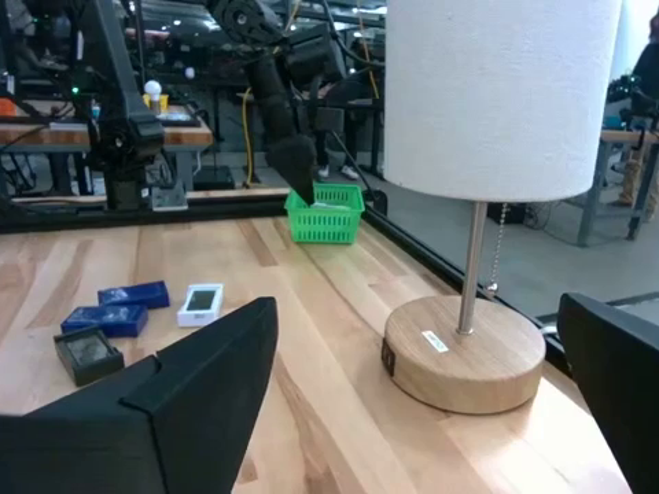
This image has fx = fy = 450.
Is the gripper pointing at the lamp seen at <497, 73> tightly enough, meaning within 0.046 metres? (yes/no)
No.
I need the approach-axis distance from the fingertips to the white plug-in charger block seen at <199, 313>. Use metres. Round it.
0.28
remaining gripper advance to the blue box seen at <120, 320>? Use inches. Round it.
10
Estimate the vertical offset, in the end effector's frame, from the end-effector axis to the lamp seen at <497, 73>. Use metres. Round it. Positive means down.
-0.06
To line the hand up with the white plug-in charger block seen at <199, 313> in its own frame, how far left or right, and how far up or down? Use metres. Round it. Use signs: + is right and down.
[-0.19, 0.15]
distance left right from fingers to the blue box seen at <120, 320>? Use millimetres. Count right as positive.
-251
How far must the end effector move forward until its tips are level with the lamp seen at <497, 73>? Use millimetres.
177
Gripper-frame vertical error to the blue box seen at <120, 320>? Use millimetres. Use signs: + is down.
148
